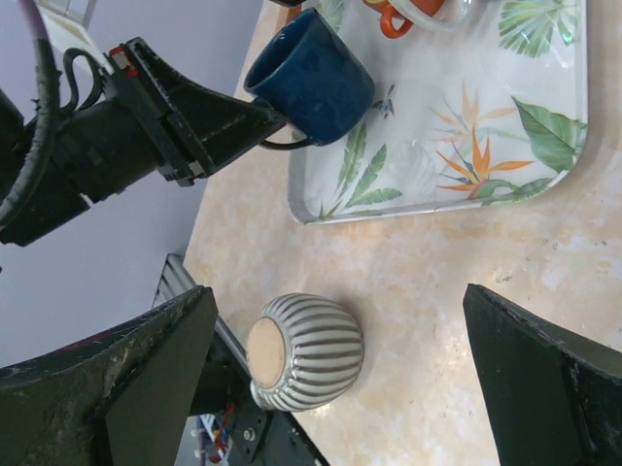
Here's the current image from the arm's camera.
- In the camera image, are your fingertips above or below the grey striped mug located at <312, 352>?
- above
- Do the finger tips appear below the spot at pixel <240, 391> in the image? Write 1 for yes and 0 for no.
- 0
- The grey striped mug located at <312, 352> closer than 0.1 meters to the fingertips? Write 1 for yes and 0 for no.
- 0
